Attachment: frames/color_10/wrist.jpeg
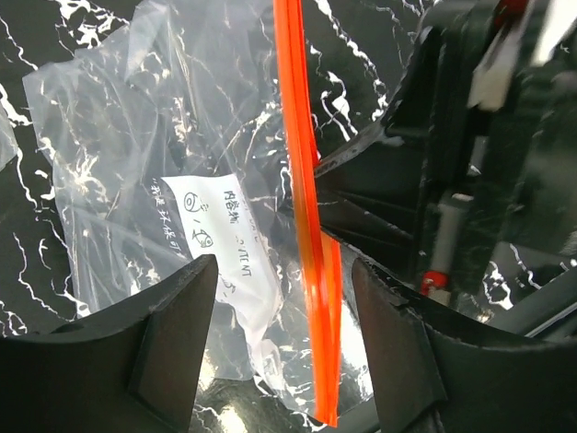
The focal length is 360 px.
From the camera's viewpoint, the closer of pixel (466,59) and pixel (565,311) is pixel (466,59).
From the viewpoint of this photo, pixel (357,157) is 13.8 cm away.
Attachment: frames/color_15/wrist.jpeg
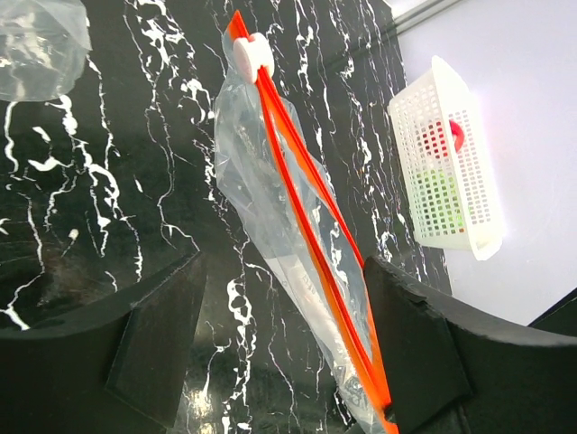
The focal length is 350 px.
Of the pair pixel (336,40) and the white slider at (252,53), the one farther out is pixel (336,40).
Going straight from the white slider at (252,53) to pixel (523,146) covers 75.2 cm.
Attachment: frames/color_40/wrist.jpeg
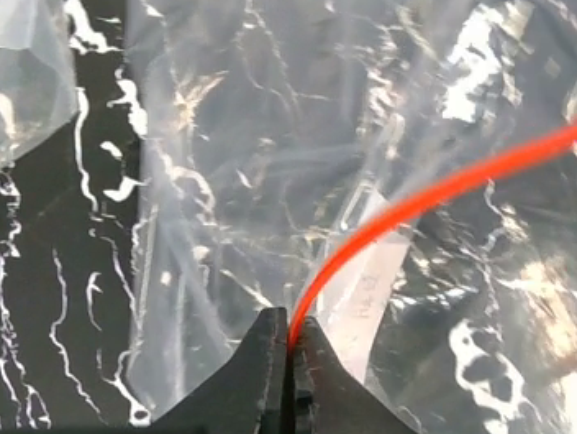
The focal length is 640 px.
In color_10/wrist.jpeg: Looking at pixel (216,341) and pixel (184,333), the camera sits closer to pixel (184,333).
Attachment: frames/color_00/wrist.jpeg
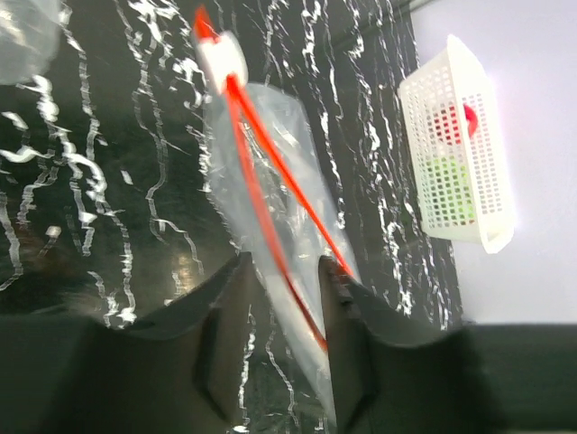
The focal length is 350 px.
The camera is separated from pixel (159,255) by 25.9 cm.
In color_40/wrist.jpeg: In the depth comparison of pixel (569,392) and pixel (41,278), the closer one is pixel (569,392).
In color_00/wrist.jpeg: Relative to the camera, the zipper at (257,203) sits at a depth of 33.9 cm.
